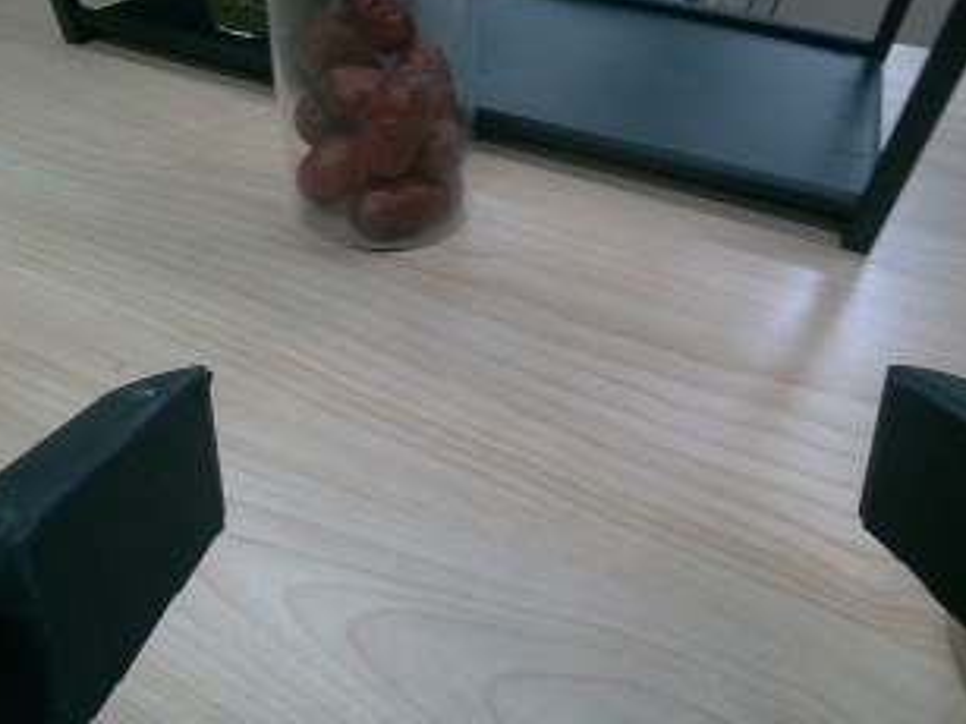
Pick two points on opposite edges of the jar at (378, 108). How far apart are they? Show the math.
Real span ≈ 6.1 cm
Edge pixels: (281, 108), (473, 108)
Span in the image = 473 - 281 = 192 px
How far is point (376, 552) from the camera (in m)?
0.149
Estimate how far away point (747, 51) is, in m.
0.369
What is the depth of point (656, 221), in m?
0.255
